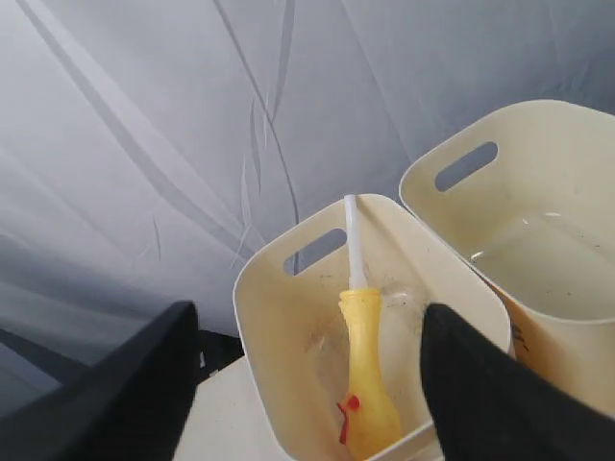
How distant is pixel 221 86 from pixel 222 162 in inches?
3.92

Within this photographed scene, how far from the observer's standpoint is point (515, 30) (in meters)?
0.637

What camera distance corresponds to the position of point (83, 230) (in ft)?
2.037

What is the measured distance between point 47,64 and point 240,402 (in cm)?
41.9

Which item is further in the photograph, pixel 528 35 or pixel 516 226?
pixel 528 35

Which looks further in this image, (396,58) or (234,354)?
(234,354)

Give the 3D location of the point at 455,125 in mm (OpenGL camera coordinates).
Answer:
(215, 121, -686)

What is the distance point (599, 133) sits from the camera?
41.8cm

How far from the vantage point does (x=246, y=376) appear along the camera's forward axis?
56.0 cm

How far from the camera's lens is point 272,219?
2.225 feet

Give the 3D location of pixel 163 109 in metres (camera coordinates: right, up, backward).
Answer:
(-0.165, 0.115, -0.551)

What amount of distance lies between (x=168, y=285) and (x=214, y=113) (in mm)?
290

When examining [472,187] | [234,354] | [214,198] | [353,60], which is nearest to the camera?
[472,187]

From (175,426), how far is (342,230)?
1.437ft

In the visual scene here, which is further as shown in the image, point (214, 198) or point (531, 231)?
point (214, 198)

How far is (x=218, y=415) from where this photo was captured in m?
0.536

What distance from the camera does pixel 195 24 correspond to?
20.05 inches

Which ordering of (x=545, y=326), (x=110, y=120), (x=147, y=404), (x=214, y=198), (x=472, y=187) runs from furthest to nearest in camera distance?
1. (x=214, y=198)
2. (x=110, y=120)
3. (x=472, y=187)
4. (x=545, y=326)
5. (x=147, y=404)

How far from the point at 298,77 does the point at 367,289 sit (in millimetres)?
279

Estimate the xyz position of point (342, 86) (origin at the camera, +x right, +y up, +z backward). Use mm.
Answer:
(46, 155, -599)

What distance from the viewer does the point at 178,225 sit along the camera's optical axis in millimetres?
647

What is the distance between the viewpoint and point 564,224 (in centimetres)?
51.3

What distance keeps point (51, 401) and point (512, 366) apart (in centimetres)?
7.8
